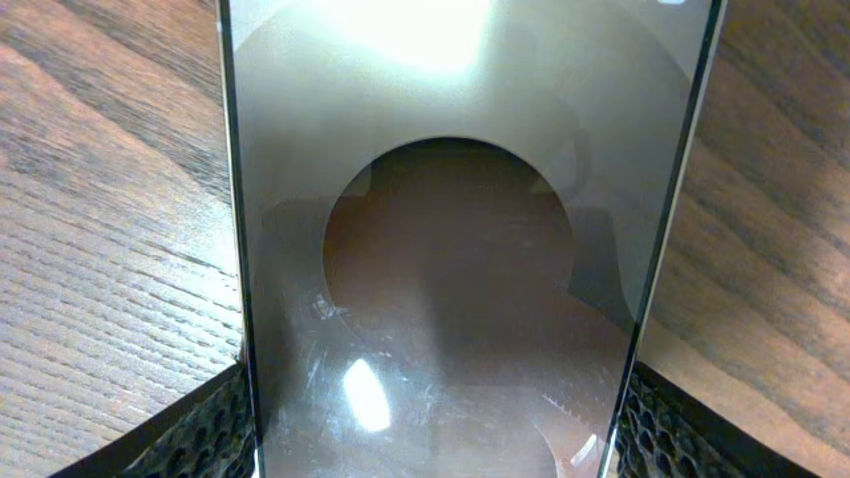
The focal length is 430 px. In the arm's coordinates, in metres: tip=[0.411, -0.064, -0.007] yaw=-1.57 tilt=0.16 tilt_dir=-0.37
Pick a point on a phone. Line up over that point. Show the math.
Phone: at (461, 130)
Spot straight below the gripper: (423, 392)
Gap right in the picture: about 0.005 m
Gap up in the picture: about 0.056 m
Picture right, in the arm's axes = (cos(yaw), sin(yaw)) = (cos(-1.57), sin(-1.57)) = (0.001, -1.000)
Picture up, in the arm's axes = (-sin(yaw), cos(yaw)) = (1.000, 0.001)
Move = gap right * picture right + gap up * picture up = 0.005 * (0.001, -1.000) + 0.056 * (1.000, 0.001) = (0.056, -0.005) m
Target = tip + move = (0.411, -0.064) + (0.056, -0.005) = (0.467, -0.069) m
Distance to move = sqrt(0.056^2 + (-0.005)^2) = 0.056 m
Already lined up (within 0.02 m)? 0.056 >= 0.02, so no
